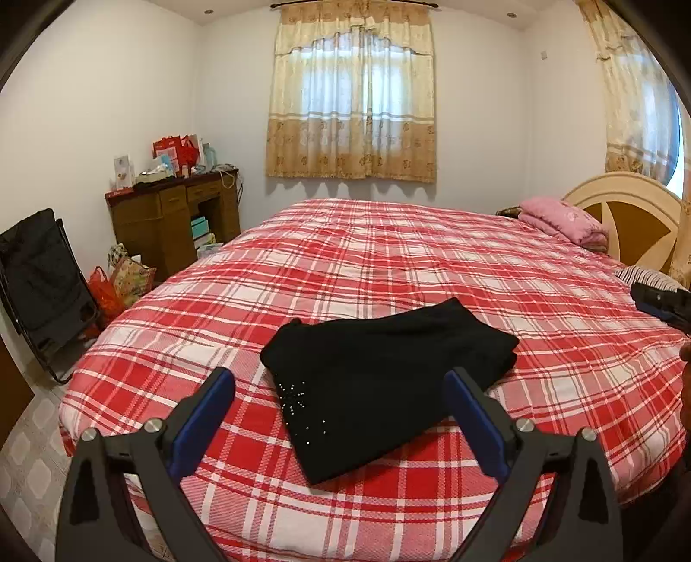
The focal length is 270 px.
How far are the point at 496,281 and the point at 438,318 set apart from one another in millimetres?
326

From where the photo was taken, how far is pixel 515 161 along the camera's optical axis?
1857 mm

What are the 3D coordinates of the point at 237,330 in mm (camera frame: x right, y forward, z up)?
(-136, 342, -48)

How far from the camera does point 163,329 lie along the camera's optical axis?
1.042ft

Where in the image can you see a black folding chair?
(39, 281)

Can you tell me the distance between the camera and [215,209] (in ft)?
6.857

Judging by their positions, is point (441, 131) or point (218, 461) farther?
point (441, 131)

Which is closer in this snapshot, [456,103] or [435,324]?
[435,324]

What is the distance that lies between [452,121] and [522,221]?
117.9 centimetres

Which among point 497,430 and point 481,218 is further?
point 481,218

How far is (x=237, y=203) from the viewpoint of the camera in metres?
2.365

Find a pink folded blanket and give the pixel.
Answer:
(562, 221)

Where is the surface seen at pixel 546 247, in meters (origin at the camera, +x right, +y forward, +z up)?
(0.917, 0.875, 0.212)

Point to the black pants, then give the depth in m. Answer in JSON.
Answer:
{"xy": [380, 381], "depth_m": 0.269}

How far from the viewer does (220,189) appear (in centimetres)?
202.4

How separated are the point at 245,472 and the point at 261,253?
1.580ft

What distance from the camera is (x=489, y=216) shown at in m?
1.357

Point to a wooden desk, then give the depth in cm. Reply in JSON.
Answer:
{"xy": [173, 221], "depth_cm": 147.4}

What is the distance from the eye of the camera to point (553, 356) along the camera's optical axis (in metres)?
0.310

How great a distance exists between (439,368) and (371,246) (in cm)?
48.1

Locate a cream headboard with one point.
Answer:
(626, 216)

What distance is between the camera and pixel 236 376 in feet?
0.885

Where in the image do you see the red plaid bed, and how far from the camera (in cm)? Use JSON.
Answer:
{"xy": [389, 268], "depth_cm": 58.4}
